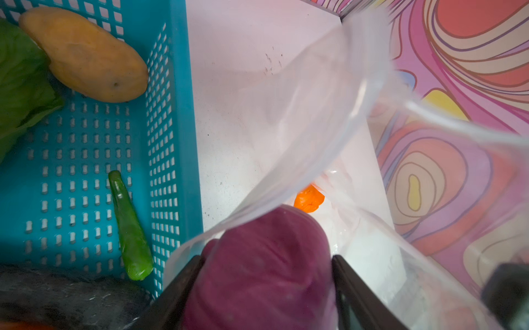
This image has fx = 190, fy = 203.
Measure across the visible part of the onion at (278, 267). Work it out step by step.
Physical size ≈ 5.6 cm
Opposite edges: (202, 267), (331, 267)
Size in the image = 331 − 202 = 129 px
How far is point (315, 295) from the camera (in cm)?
7.1
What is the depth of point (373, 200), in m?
0.47
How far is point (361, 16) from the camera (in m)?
0.53
